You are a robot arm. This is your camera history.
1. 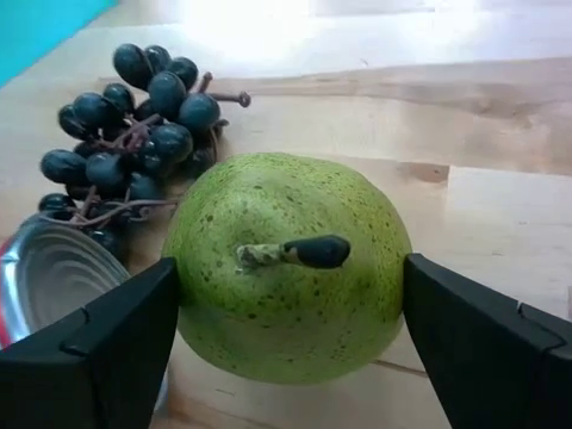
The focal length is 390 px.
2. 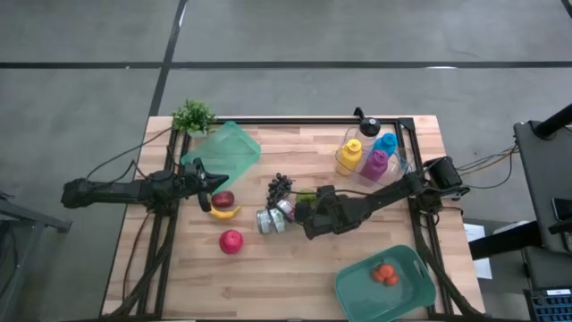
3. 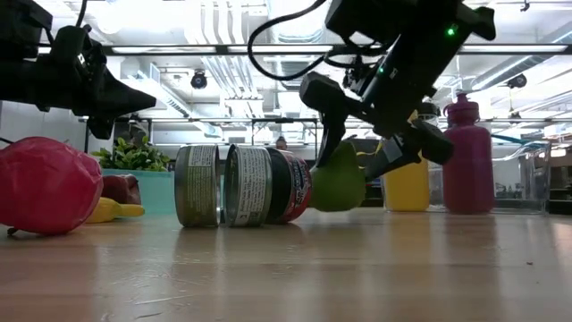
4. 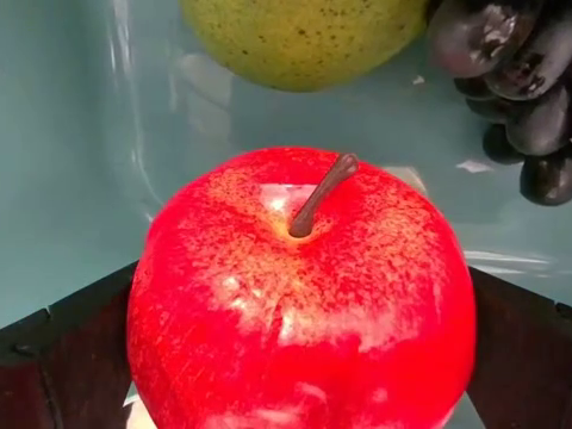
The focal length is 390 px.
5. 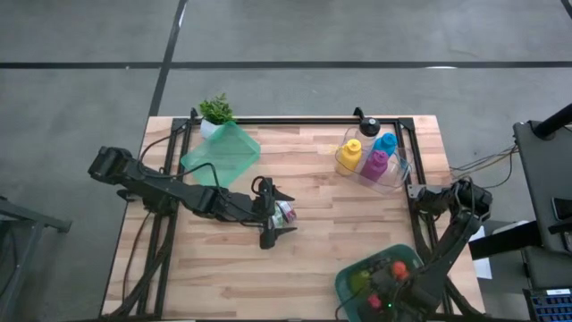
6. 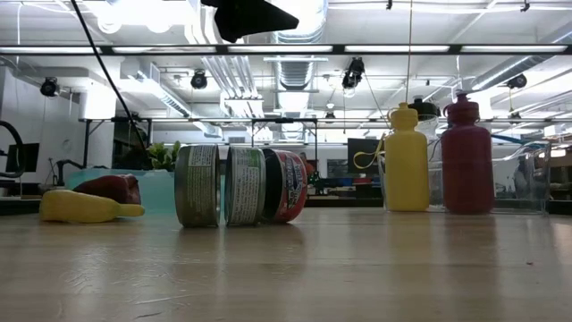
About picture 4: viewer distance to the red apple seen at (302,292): 70 millimeters
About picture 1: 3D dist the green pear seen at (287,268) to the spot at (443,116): 135 millimeters
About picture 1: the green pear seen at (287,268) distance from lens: 87 millimeters
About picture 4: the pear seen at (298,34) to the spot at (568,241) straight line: 139 millimeters
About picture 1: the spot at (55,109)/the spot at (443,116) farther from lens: the spot at (55,109)
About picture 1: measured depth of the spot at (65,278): 130 millimeters
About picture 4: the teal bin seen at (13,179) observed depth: 123 millimeters
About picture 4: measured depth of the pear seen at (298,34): 90 millimeters
